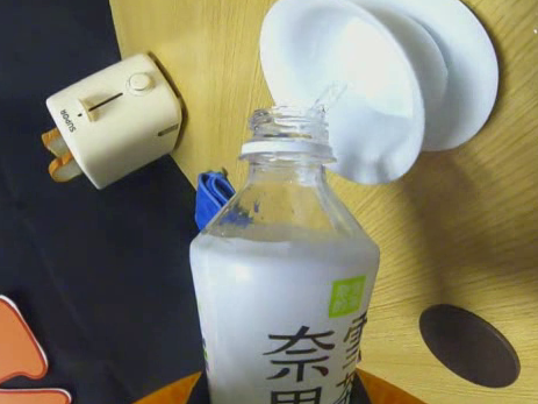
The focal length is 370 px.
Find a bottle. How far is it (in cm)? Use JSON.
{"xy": [280, 250], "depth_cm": 9.9}
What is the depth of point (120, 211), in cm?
59.9
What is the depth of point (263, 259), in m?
0.098
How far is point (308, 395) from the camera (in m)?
0.106
